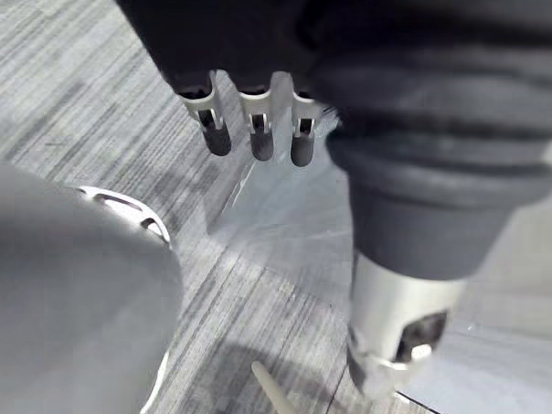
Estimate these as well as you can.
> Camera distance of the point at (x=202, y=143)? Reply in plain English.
From the lens, the point at (x=202, y=143) is about 631 mm away.
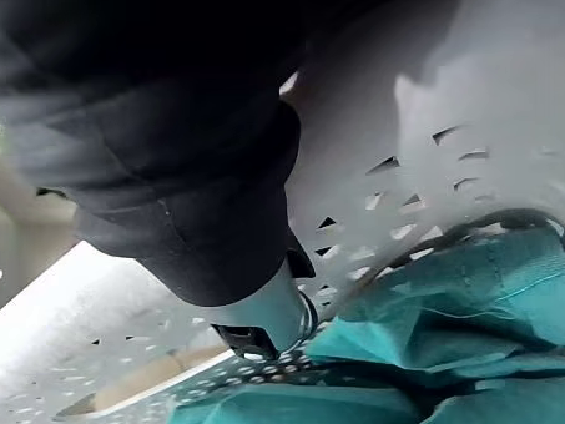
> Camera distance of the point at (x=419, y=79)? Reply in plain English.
From the lens, the point at (x=419, y=79) is about 67 mm away.
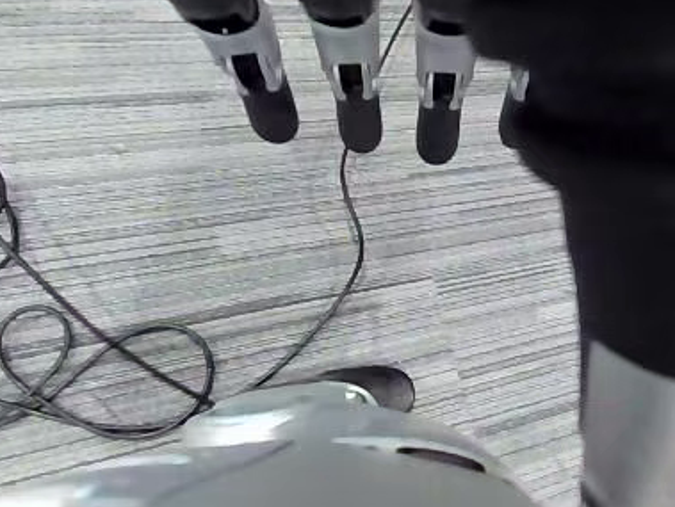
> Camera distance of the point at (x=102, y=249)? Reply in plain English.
From the lens, the point at (x=102, y=249) is about 578 mm away.
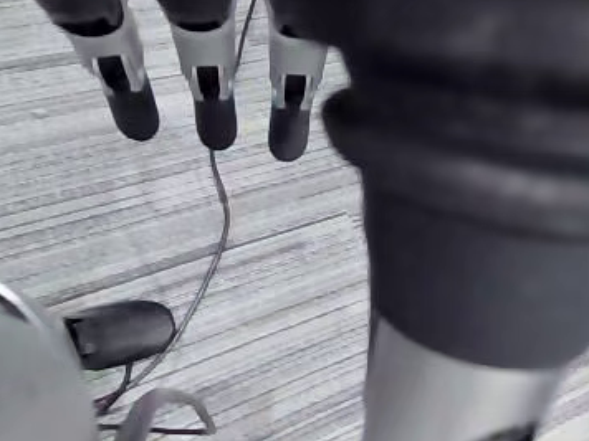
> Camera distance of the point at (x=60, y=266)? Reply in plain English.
From the lens, the point at (x=60, y=266) is about 496 mm away.
